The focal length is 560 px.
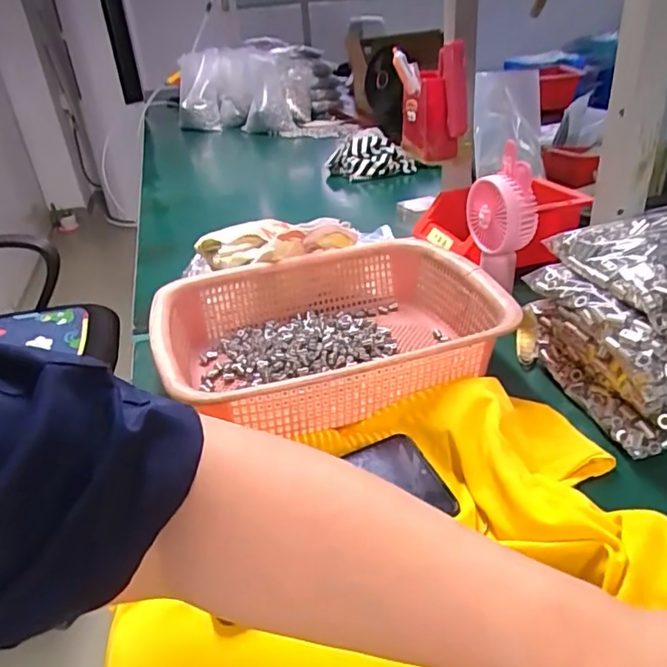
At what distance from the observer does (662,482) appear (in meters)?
0.406

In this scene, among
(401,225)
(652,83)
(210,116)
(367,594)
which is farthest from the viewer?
(210,116)

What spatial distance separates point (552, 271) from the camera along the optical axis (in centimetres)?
46.5

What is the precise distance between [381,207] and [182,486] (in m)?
1.030

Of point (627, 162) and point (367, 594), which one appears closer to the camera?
point (367, 594)

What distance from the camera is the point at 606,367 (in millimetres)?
418

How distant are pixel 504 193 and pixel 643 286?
0.184 m

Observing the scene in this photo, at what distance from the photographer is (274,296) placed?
58.4 cm

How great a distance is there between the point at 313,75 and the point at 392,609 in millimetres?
1685

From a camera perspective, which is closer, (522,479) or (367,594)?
(367,594)

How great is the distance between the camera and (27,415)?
0.208 meters

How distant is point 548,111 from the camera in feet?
4.052

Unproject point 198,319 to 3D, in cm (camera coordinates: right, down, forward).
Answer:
(-13.3, -1.4, 54.8)

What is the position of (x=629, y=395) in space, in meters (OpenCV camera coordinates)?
(0.217, 0.046, 0.410)

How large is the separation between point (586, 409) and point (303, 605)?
32.3 centimetres

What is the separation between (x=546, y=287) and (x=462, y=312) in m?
0.088

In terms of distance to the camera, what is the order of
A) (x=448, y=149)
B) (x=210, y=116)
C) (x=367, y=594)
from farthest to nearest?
(x=210, y=116), (x=448, y=149), (x=367, y=594)

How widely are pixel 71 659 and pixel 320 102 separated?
1.706m

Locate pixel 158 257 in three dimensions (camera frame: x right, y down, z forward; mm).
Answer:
(-383, -165, 1220)

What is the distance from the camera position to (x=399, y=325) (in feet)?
1.890

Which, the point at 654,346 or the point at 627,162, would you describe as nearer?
the point at 654,346

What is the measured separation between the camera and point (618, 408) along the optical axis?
16.60 inches

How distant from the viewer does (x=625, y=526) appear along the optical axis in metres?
0.327
